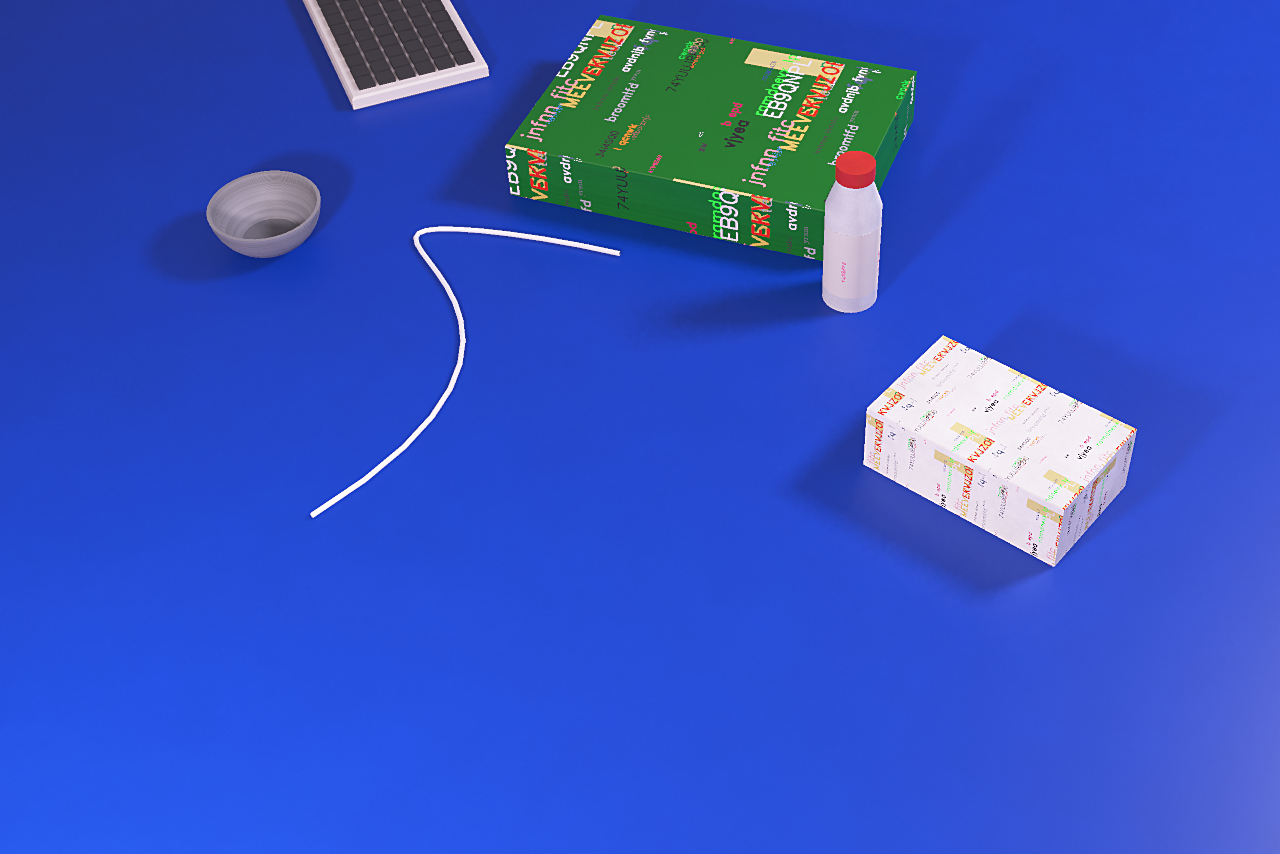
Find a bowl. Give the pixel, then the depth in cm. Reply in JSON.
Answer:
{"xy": [265, 213], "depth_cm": 155.7}

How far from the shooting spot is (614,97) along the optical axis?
1576 millimetres

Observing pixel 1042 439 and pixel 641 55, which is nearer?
pixel 1042 439

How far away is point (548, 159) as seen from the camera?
5.009 feet

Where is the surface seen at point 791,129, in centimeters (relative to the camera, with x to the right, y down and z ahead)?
(12.7, -25.0, 153.2)

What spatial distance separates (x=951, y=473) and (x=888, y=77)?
458mm

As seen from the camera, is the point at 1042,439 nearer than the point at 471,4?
Yes

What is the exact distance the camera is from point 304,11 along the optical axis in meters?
1.79

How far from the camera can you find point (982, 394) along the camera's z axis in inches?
50.78

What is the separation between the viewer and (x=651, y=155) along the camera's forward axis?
4.972ft

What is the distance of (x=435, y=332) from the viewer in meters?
1.45

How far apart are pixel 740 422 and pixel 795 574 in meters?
0.15

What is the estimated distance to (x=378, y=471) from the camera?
4.407 feet

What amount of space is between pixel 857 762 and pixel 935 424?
25.6 cm

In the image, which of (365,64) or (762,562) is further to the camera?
(365,64)

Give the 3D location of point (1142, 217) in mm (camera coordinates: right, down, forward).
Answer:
(417, -174, 1512)

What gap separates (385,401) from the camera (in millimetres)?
1398

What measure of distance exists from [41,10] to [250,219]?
0.44m
